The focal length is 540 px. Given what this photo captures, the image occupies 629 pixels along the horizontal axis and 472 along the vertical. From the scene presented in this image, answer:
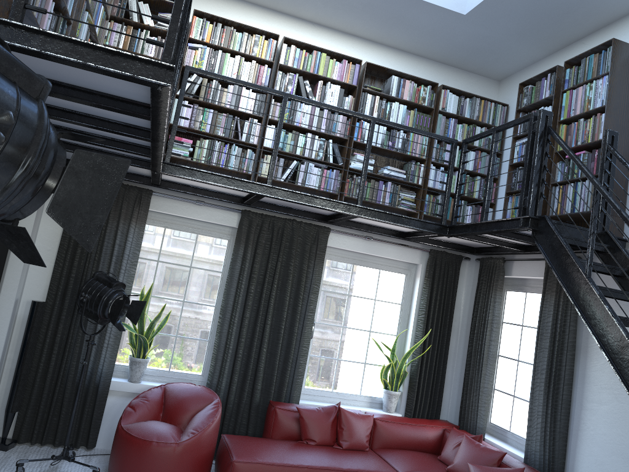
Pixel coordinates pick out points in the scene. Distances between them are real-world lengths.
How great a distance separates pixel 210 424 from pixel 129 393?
1064 millimetres

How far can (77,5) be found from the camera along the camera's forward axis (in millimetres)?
3360

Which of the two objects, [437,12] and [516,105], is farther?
[516,105]

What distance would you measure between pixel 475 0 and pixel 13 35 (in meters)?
4.17

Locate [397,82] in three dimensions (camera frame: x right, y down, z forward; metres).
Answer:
(0.88, -1.40, 5.80)

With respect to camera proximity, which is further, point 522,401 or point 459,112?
point 459,112

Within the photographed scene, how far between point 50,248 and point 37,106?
4386 millimetres

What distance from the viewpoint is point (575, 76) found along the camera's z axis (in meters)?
4.81

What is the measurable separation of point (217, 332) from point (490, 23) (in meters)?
3.98

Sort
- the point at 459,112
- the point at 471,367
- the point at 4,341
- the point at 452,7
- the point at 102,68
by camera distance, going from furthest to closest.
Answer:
the point at 459,112
the point at 471,367
the point at 452,7
the point at 4,341
the point at 102,68

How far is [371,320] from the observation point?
5.90 meters

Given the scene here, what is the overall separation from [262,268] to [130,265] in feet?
4.07

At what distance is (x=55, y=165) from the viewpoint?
41.9 inches

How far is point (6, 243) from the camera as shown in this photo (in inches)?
44.3

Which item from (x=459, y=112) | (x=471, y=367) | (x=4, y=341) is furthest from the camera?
(x=459, y=112)

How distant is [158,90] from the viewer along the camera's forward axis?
7.54ft

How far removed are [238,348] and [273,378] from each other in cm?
46

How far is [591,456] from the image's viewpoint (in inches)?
163

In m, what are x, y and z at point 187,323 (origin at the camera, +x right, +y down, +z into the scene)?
(-1.26, 1.08, 5.36)

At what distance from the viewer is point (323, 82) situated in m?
5.66

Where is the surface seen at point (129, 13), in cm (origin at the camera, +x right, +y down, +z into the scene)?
(-171, -186, 505)

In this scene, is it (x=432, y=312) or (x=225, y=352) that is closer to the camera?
(x=225, y=352)

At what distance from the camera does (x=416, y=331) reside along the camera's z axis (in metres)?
5.85
